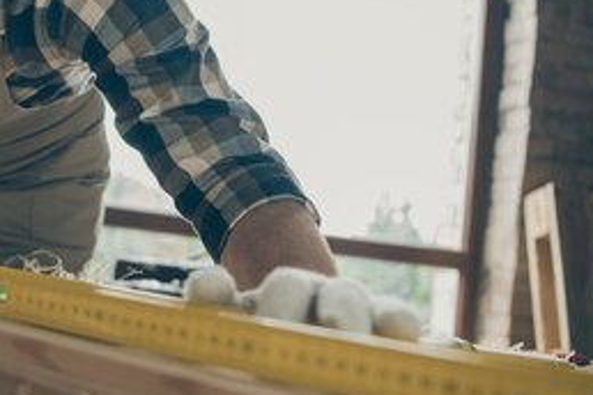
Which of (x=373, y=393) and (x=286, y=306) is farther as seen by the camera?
(x=286, y=306)

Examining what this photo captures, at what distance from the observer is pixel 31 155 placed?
1902mm

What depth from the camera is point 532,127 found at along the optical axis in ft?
12.6

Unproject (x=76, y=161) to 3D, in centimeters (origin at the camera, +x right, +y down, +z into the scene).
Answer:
(-52, -8, 198)

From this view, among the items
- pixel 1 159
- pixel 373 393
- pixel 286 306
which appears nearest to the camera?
pixel 373 393

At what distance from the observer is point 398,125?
401 centimetres

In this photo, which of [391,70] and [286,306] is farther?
[391,70]

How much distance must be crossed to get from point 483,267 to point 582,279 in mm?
467

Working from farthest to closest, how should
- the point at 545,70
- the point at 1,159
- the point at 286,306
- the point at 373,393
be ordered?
the point at 545,70
the point at 1,159
the point at 286,306
the point at 373,393

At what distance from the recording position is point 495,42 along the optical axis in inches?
159

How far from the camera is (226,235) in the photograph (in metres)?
1.32

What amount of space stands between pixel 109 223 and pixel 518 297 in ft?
5.60

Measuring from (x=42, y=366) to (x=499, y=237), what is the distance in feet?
11.1

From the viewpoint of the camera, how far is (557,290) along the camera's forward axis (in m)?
3.64

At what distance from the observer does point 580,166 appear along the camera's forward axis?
391 centimetres

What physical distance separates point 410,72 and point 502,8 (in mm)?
505

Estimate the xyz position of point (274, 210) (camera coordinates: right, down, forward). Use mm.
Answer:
(-35, 18, 1295)

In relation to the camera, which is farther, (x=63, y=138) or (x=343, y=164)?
(x=343, y=164)

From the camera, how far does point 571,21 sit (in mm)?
3924

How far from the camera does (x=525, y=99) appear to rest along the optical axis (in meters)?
3.87

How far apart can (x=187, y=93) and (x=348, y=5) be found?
105 inches

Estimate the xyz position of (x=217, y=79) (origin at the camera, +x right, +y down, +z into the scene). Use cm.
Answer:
(-13, -20, 141)

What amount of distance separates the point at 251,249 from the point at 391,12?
291 cm
